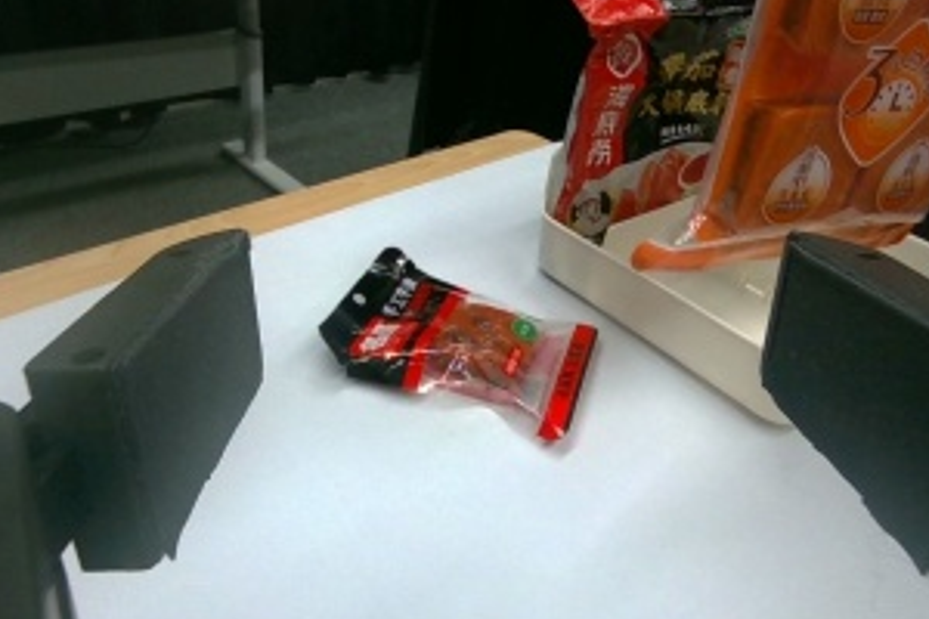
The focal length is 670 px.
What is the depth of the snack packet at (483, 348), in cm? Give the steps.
True span ~ 15.1 cm
Opposite edges: (341, 301), (579, 380)
Span in the image = sqrt((579 - 341)**2 + (380 - 301)**2) = 251 px
Depth = focal length * true span / span in the image = 670 * 15.1 / 251 = 40.3 cm
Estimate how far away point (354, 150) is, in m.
2.142
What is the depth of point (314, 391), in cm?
37.2
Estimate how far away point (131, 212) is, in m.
1.702
